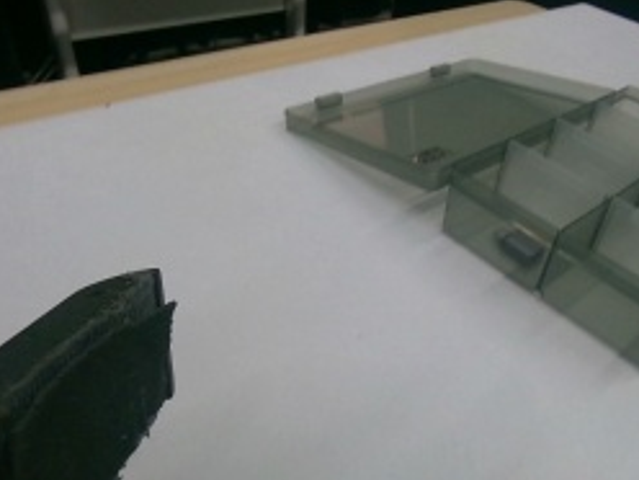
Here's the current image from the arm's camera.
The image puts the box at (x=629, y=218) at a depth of 0.251 metres.
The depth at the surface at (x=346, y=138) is 0.338 metres.
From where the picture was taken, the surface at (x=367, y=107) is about 0.400 metres away.
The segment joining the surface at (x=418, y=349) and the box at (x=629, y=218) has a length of 0.122 metres.
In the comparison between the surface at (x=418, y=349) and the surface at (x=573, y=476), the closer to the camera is the surface at (x=573, y=476).
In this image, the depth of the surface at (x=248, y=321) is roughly 0.241 metres.
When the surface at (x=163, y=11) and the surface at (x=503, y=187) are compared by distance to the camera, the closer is the surface at (x=503, y=187).
